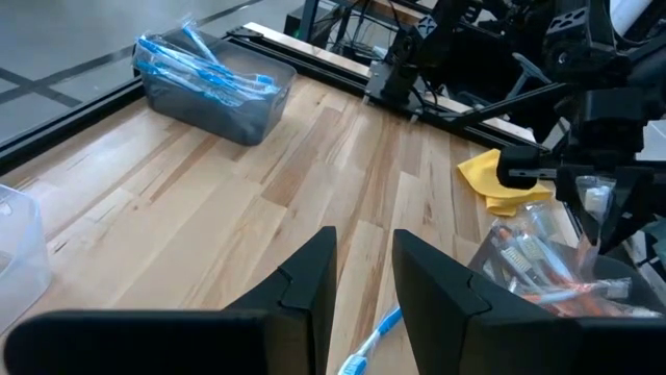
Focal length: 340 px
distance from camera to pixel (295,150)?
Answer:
about 51.8 cm
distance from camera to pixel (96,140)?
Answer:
about 41.6 cm
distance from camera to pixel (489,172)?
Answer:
about 58.4 cm
